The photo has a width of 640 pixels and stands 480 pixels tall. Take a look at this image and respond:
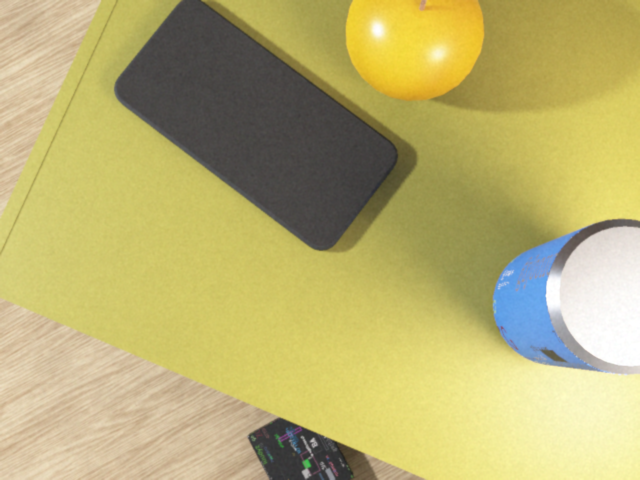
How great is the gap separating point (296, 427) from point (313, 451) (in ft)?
0.093

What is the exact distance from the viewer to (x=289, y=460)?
0.851m

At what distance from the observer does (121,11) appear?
505 millimetres

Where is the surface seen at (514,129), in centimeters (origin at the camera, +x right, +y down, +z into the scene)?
(11.1, -6.3, 49.8)

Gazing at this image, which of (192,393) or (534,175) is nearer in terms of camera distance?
(534,175)

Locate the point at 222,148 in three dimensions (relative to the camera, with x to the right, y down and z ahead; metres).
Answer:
(-0.054, -0.051, 0.488)

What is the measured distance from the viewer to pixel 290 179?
1.596ft

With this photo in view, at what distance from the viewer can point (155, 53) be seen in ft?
1.621

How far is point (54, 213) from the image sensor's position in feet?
1.615

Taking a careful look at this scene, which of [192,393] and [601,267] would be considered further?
[192,393]

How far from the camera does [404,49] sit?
1.440 feet

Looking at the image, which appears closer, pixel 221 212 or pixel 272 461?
pixel 221 212

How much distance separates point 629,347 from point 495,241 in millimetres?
138

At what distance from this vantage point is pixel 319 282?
489mm

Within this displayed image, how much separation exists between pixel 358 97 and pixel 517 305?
0.155m

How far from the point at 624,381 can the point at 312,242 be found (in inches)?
7.41

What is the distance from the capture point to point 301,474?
33.46 inches
